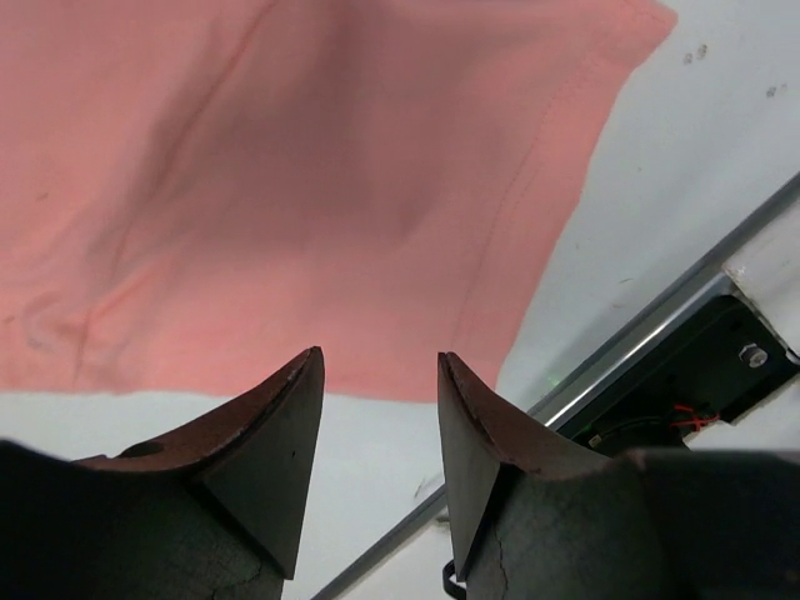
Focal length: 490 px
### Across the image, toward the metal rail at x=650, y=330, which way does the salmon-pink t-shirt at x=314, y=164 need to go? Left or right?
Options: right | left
right

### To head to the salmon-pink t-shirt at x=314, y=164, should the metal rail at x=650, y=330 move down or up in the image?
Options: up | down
up

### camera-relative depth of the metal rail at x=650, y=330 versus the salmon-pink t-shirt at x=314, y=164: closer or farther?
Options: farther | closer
farther

